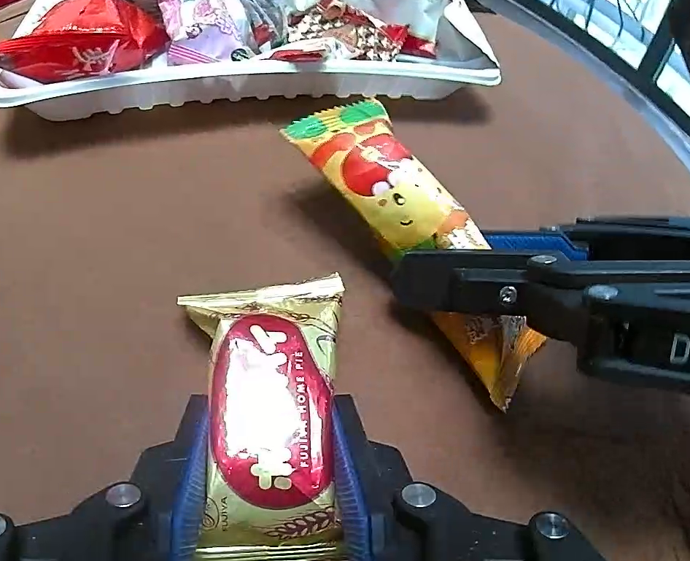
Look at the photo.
is the spot at pixel (x=352, y=440) behind the spot at pixel (x=296, y=138) depth-wise
Write 1 for yes and 0 for no.
Answer: 0
Compute the norm of the vector from the spot at pixel (x=514, y=107) to the spot at pixel (x=30, y=317). (in cm) Just the number.
Answer: 30.2
Hey, which is nearer the camera, the spot at pixel (x=514, y=107) or the spot at pixel (x=63, y=104)?
Answer: spot at pixel (x=63, y=104)
what's the real distance the spot at pixel (x=340, y=335) to the spot at pixel (x=192, y=306)
(in cm) Just the number.
Answer: 4.9
Which one is more distant from the lens: the spot at pixel (x=340, y=335) or the spot at pixel (x=192, y=306)?
Answer: spot at pixel (x=340, y=335)
What's the range from the camera to the spot at pixel (x=30, y=317) (cm)? Just the number.
Answer: 12.8
Measure how far the spot at pixel (x=296, y=138) and the spot at pixel (x=352, y=440) are from each other. (in cm) Just the number.
Answer: 10.7
